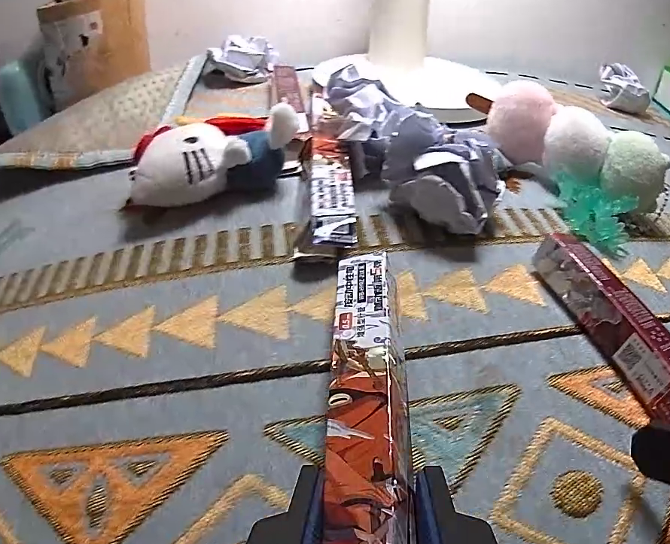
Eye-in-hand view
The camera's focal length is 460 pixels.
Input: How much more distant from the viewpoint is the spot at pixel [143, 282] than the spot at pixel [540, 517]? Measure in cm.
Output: 7.9 cm.
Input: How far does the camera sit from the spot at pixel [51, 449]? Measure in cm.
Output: 12.9 cm.
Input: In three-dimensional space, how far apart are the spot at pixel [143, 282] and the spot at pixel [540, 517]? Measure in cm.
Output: 17.8 cm.
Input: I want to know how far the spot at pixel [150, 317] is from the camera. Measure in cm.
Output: 17.5 cm.
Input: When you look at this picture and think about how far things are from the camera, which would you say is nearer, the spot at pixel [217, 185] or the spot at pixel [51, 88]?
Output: The spot at pixel [217, 185].
